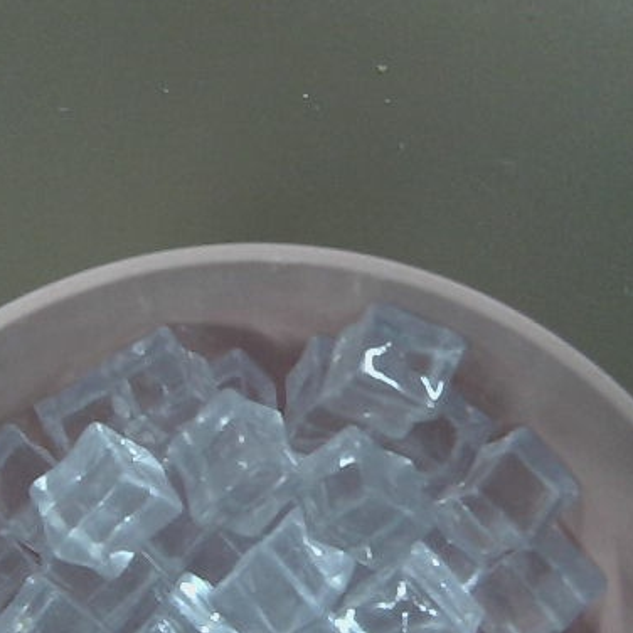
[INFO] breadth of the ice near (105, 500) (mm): 33
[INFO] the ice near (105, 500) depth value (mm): 177
